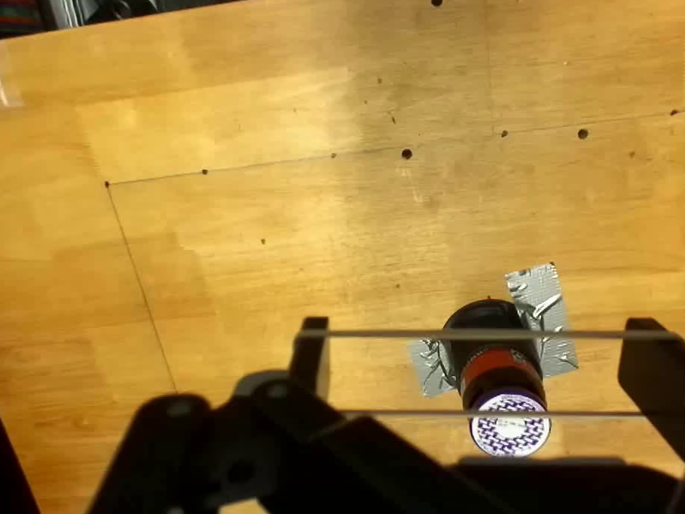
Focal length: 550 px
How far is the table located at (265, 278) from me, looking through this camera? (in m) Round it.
about 0.58 m
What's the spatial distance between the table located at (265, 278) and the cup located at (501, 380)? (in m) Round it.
about 0.26 m
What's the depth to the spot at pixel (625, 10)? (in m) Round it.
about 0.44 m
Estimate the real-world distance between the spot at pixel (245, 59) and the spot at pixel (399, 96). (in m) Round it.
about 0.14 m
